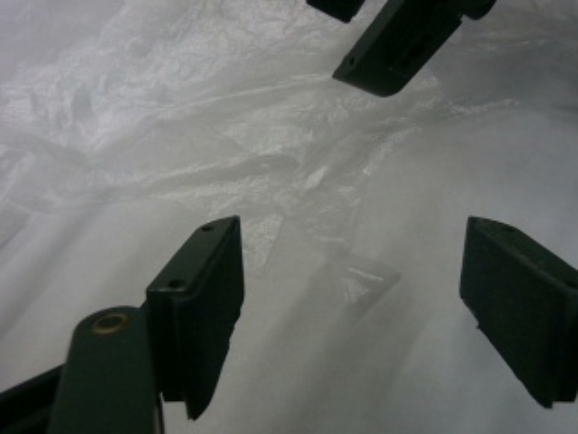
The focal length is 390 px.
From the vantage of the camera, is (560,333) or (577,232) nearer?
(560,333)

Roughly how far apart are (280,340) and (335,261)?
0.03 m

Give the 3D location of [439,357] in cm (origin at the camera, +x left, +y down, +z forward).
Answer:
(-4.7, 4.4, 11.8)

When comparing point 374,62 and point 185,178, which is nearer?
point 374,62

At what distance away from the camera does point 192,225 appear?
15.4cm

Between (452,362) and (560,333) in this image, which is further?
(452,362)

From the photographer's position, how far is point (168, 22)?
0.21 m

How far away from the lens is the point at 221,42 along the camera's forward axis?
0.20m

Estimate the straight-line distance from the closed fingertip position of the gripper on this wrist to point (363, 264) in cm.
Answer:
2.6

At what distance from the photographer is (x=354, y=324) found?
0.13 metres

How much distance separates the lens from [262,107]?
0.17 meters

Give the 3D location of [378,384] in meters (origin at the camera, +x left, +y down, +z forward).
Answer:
(-0.027, 0.051, 0.118)

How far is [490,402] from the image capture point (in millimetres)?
110

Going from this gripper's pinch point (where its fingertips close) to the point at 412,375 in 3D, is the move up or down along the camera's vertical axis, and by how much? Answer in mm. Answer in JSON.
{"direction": "down", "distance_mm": 41}

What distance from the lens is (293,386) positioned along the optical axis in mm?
122

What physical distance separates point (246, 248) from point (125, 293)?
4.6cm

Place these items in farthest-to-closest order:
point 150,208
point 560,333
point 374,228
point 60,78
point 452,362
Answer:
point 60,78 > point 150,208 > point 374,228 > point 452,362 > point 560,333

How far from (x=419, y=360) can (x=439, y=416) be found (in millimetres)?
16

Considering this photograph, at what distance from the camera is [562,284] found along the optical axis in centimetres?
6.2

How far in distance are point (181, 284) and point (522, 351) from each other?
0.07m

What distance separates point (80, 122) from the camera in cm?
18.9

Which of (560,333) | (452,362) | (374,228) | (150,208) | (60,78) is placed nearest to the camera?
(560,333)

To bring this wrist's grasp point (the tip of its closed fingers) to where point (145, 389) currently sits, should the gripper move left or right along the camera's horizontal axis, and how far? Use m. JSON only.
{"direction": "left", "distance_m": 0.038}

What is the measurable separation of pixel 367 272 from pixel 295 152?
0.190 ft

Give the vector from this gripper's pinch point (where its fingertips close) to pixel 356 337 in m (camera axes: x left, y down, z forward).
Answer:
(-0.003, 0.031, 0.013)

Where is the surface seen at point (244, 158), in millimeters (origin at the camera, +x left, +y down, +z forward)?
(18, -24, 164)
